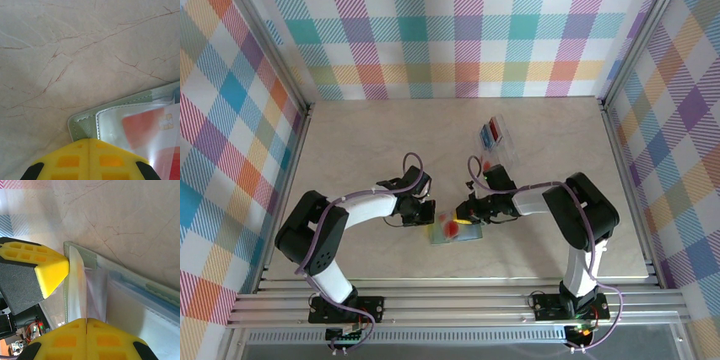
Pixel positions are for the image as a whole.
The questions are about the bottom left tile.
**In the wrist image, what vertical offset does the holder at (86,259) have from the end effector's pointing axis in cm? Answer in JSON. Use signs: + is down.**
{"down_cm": -2.8}

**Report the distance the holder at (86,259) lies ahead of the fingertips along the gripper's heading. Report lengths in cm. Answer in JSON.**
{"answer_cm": 4.2}

